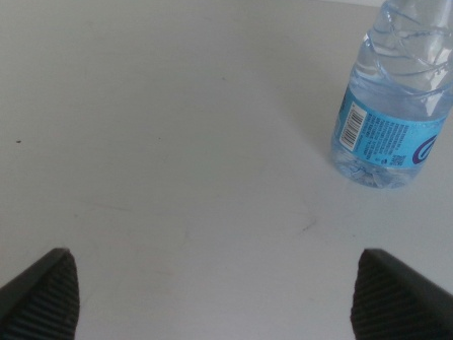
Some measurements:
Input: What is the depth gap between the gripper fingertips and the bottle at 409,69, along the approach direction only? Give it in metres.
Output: Approximately 0.164 m
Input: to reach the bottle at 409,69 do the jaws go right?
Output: Yep
